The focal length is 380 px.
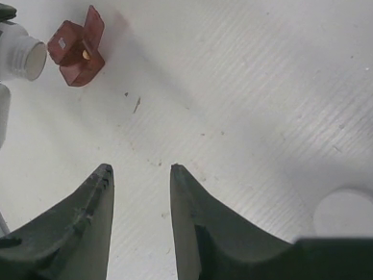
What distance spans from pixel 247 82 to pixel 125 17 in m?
0.137

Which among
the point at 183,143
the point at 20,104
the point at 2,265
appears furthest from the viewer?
the point at 20,104

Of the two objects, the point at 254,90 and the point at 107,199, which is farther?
the point at 254,90

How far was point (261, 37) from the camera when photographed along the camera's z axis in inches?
10.89

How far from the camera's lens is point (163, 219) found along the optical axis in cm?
31.8

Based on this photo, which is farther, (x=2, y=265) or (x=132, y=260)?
(x=132, y=260)

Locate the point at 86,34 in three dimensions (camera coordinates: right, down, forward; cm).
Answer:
(-9.1, -9.5, 33.0)

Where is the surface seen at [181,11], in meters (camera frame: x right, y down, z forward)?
(-0.005, -0.107, 0.310)

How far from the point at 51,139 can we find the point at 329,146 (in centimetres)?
27.4

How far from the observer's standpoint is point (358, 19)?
0.804 ft

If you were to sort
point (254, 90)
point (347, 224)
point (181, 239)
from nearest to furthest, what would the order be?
point (181, 239) → point (347, 224) → point (254, 90)

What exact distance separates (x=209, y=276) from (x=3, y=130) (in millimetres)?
177

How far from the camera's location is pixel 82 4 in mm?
369

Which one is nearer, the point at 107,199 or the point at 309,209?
the point at 107,199

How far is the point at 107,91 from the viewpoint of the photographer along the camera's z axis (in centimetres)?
35.1

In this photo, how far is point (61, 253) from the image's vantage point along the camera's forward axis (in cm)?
6.3

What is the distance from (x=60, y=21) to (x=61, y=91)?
77 mm

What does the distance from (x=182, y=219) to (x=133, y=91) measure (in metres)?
0.244

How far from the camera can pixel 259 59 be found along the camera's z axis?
0.277 m

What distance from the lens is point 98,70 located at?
0.353 m

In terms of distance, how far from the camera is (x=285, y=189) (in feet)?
0.880

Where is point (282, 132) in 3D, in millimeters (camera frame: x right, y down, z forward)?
(66, -6, 269)

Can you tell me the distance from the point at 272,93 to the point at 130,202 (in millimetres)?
156
